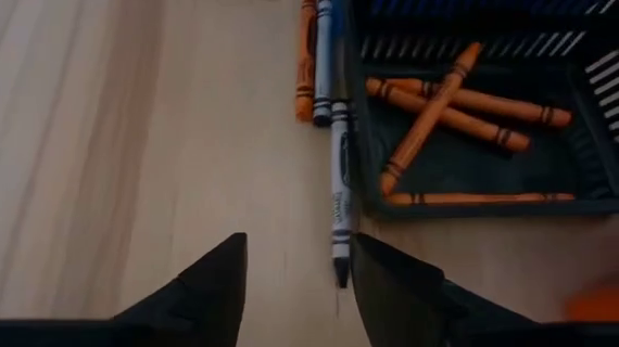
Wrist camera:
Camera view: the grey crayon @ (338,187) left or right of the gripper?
right
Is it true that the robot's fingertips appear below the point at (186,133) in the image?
yes
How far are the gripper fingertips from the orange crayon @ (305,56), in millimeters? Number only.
115
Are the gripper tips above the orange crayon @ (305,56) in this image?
no
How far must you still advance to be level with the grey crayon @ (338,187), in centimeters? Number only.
5.3
